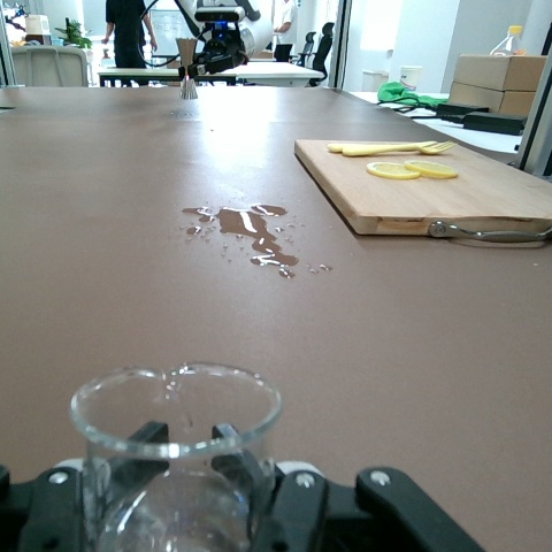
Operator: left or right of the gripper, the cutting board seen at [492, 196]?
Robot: In the photo, the cutting board is found to the right of the gripper.
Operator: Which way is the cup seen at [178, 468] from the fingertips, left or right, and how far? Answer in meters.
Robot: The sideways correction needed to align the end effector with the cup seen at [178, 468] is 0.004 meters to the left.
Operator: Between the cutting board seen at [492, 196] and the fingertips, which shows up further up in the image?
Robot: In the image, the cutting board seen at [492, 196] appears further up.
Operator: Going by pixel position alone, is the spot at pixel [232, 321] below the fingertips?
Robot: No.
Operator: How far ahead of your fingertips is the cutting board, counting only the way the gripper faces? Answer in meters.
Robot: To be level with the cutting board, the gripper must still advance 0.268 meters.
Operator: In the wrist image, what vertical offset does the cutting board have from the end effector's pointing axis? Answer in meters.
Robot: The gripper's vertical error to the cutting board, expressed in its own frame, is 0.107 meters up.
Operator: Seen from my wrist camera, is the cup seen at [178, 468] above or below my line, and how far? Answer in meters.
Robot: To bring the jaws onto the cup seen at [178, 468] vertically in the wrist view, the gripper should travel 0.003 meters down.
